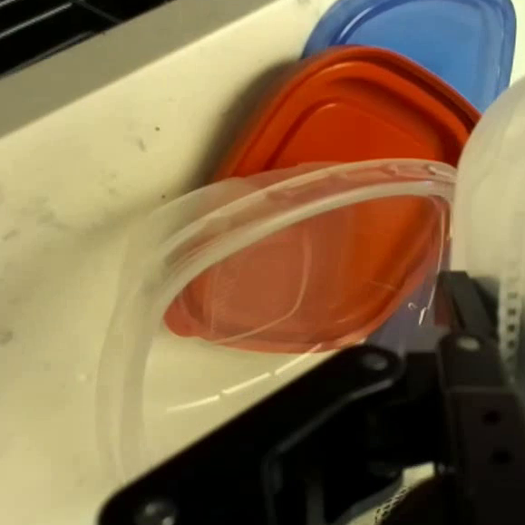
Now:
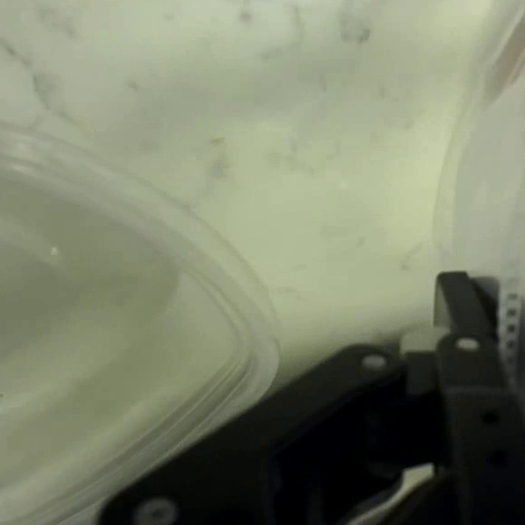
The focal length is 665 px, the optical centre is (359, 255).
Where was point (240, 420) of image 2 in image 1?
on the gripper
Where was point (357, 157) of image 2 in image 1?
[44, 426]
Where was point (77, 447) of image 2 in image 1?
out of view
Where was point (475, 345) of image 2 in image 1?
on the gripper
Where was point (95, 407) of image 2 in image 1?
out of view
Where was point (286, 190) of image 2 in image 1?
out of view
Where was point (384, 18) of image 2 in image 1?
[24, 319]
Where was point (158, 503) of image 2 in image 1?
on the gripper
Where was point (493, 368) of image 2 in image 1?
on the gripper
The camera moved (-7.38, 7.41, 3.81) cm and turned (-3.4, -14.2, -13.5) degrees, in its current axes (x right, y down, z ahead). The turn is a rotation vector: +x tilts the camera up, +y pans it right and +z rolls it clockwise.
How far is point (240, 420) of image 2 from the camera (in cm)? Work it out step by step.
Match in image 1: it moves with the camera, so can't triangulate
Estimated depth ≈ 10.6 cm
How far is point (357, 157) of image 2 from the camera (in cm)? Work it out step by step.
Match in image 1: (44, 426)
Lens distortion: small
Without the rotation = (44, 426) rotated by (3.4, 14.2, 13.5) degrees = (206, 320)
Disparity in y = 320 - 157 = 163 px
Pixels from centre = 320 - 255 = 65 px
Depth = (focal length · move down - pixels from centre · move ahead) / disparity = (665 · 7.41 - 65 · 3.81) / 163 = (4927.65 - 247.65) / 163 = 4680 / 163 = 28.7 cm
